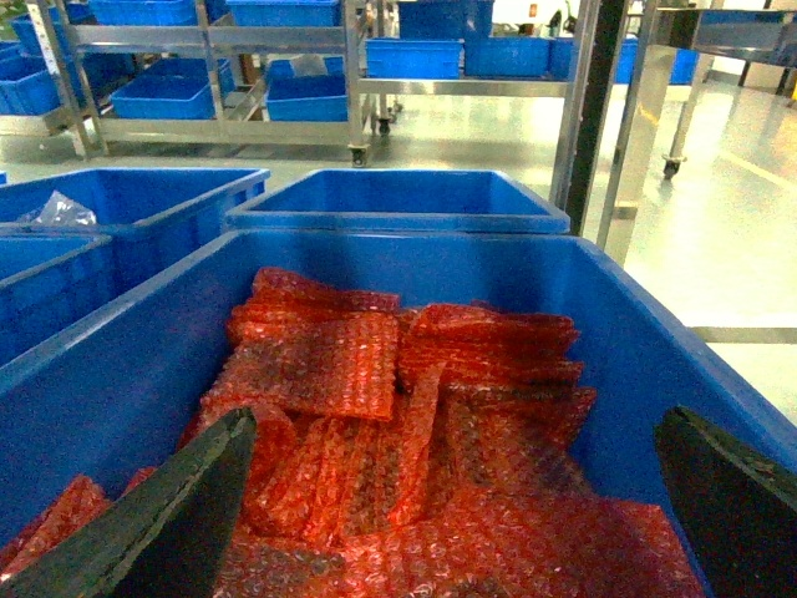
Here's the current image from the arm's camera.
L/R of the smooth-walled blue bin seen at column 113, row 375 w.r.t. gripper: left
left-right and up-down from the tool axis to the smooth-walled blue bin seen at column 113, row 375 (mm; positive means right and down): -185, 111
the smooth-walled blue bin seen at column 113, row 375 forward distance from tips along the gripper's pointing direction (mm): 156
